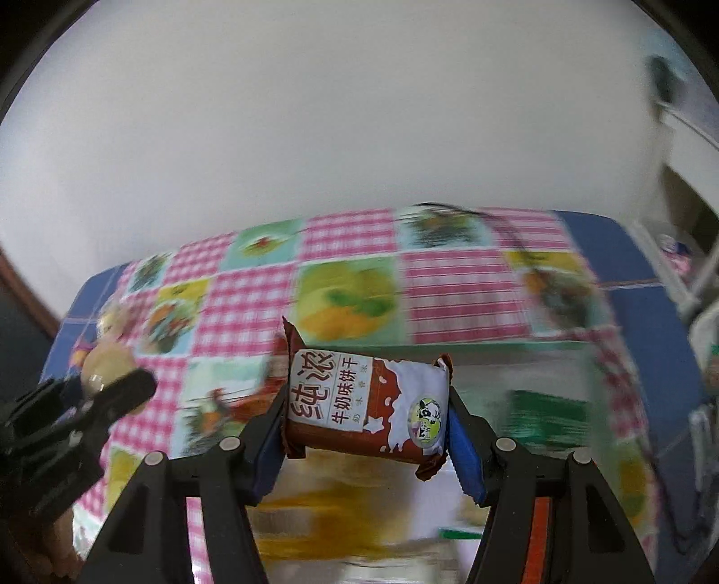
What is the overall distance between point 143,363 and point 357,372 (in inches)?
13.31

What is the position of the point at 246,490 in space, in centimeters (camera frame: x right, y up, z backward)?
(-3.3, -4.9, -6.1)

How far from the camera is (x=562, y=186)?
13.01 inches

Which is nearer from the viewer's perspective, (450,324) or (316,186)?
(450,324)

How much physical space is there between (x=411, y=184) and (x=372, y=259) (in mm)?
141

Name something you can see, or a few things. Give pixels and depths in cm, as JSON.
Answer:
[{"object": "biscuit packet", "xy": [366, 404], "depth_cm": 9.8}]

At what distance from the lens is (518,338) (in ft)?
0.776

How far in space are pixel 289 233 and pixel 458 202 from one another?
0.250 meters

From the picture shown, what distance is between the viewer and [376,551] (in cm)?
14.4

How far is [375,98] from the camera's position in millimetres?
270

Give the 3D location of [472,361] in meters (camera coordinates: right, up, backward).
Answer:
(0.093, -0.039, -0.224)

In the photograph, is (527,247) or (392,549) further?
(527,247)

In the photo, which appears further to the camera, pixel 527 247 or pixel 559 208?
pixel 559 208

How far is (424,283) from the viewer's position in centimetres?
28.4

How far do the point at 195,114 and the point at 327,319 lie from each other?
36.0 cm

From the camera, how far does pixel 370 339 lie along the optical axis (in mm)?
256

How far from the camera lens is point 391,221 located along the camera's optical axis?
35.0 cm

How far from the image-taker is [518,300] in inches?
10.15
